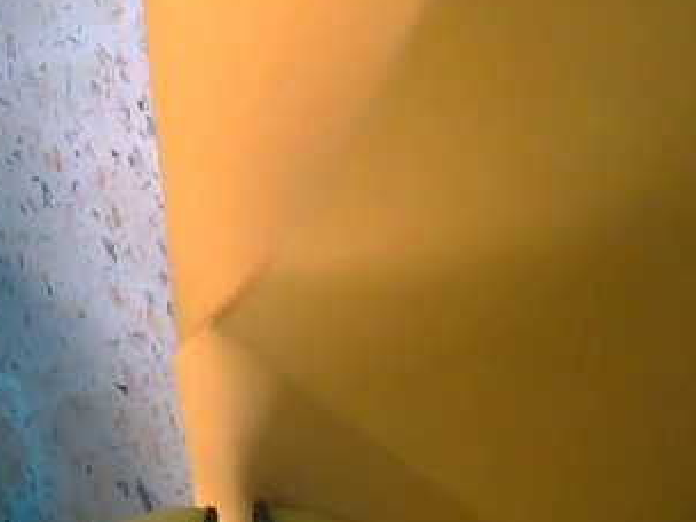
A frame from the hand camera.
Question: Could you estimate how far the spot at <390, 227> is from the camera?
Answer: 7.1 centimetres.

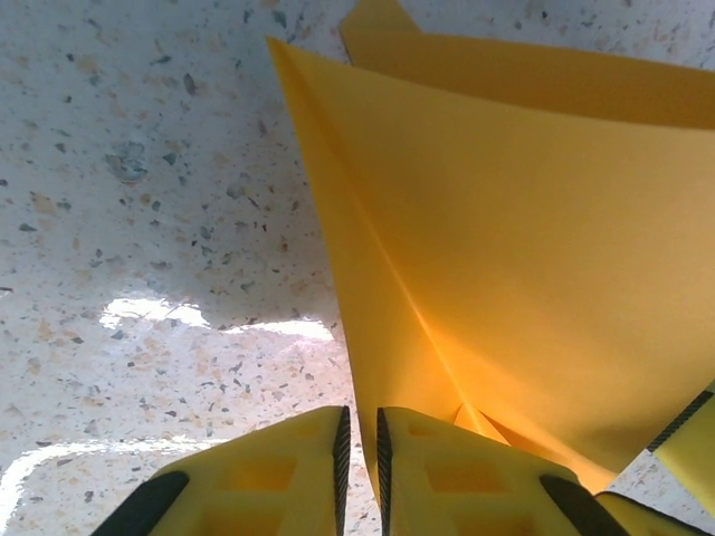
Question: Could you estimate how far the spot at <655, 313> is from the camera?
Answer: 10.1 centimetres.

